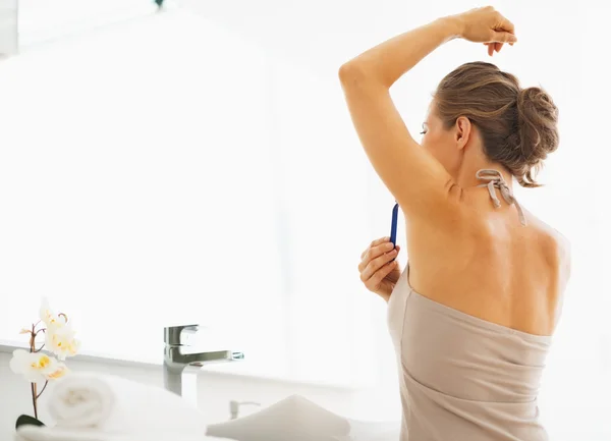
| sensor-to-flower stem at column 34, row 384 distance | 1.96 m |
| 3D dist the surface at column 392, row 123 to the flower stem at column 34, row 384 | 0.80 m |
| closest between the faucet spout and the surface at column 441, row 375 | the surface at column 441, row 375 |
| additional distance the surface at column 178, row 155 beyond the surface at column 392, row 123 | 0.94 m |
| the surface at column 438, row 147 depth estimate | 1.95 m |
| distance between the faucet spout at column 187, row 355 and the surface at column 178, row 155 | 0.73 m |
